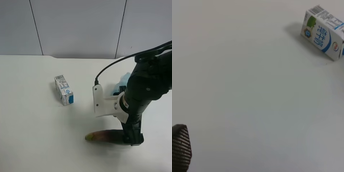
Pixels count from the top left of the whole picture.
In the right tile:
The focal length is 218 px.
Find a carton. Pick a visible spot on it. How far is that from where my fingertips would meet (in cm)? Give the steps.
Where the fingertips would meet: pixel (278, 137), depth: about 12.0 cm
Carton: pixel (327, 33), depth: about 43.3 cm
Ahead = object depth - fingertip depth = 43.3 - 12.0 = 31.3 cm
Right of the fingertips: about 10.5 cm
Down from the fingertips: about -13.3 cm
Total distance = sqrt(ahead^2 + right^2 + down^2) = sqrt(31.3^2 + 10.5^2 + (-13.3)^2) = 35.6 cm
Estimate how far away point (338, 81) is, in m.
0.433
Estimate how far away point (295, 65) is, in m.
0.446
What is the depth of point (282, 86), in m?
0.415
